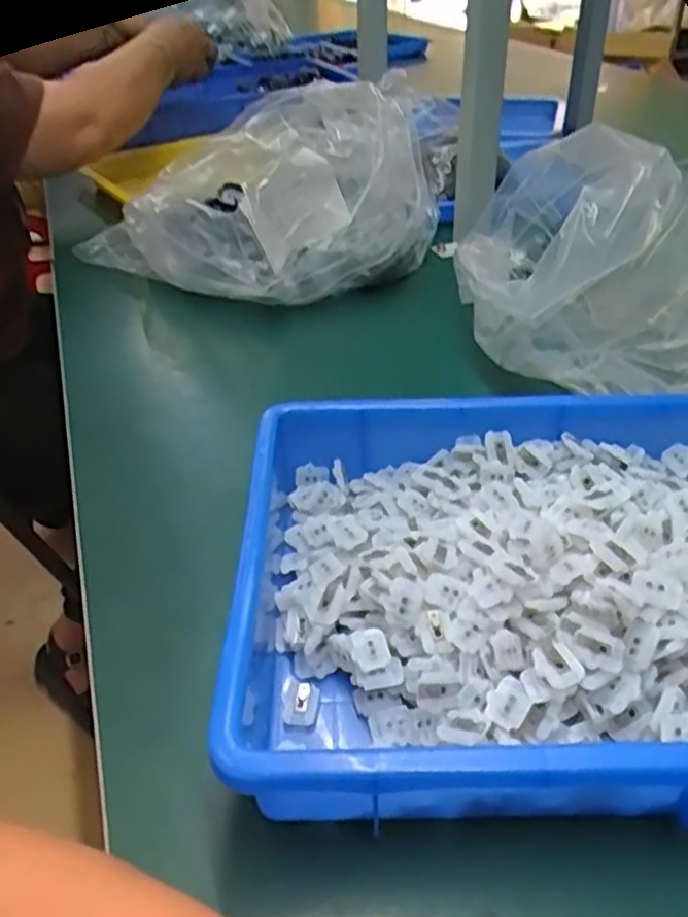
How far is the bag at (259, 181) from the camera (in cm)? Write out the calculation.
Edges: (80, 259), (423, 161)
Physical size ≈ 36.8 cm
Apparent size = √((423 − 80)² + (259 − 161)²) = 357 px
Focal length ≈ 730 px
Depth = focal length × physical size / apparent size = 730 × 36.8 / 357 = 75.2 cm
